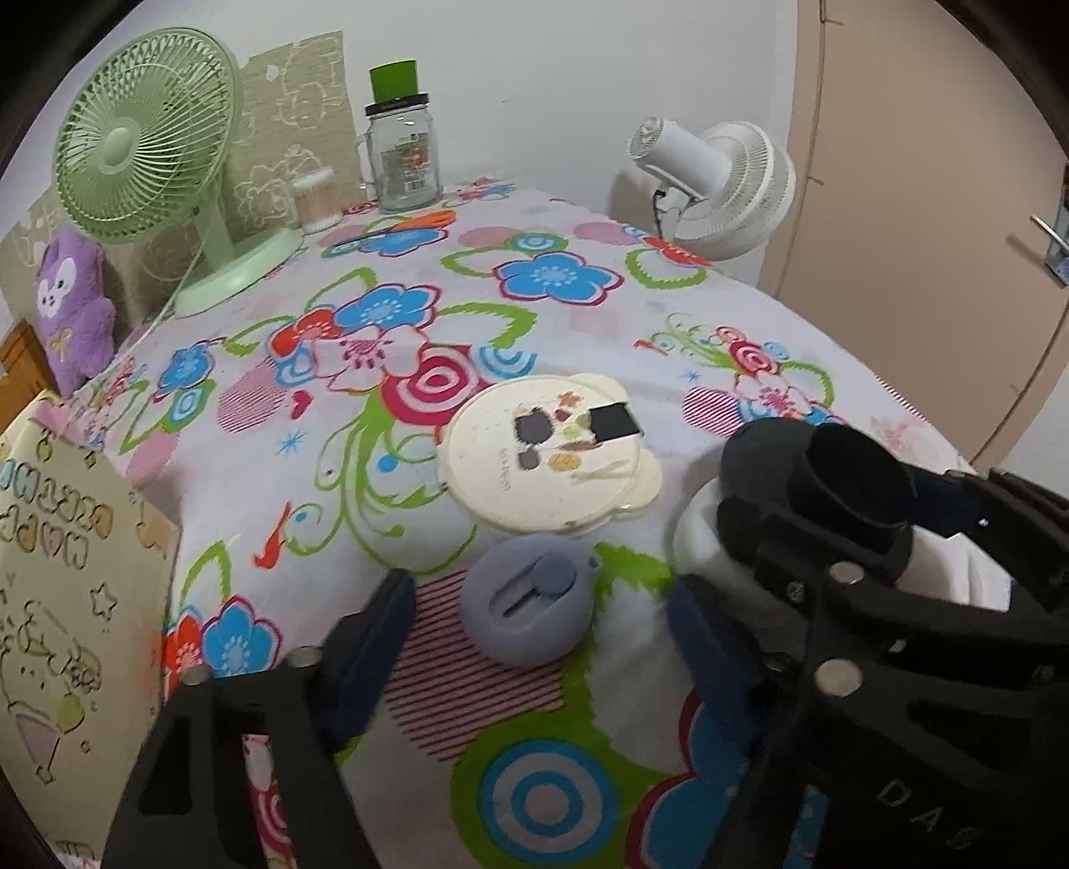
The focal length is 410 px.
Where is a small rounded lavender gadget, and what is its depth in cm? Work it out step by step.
Location: (528, 592)
Edge pixels: (462, 588), (592, 610)
Size in pixels = sqrt((592 - 462)**2 + (610 - 588)**2) = 132 px
Physical size ~ 3.8 cm
Distance from the camera = focal length * physical size / size in pixels = 410 * 3.8 / 132 = 11.8 cm
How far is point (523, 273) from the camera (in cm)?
25.1
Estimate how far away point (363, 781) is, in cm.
8.5
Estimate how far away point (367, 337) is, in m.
0.214
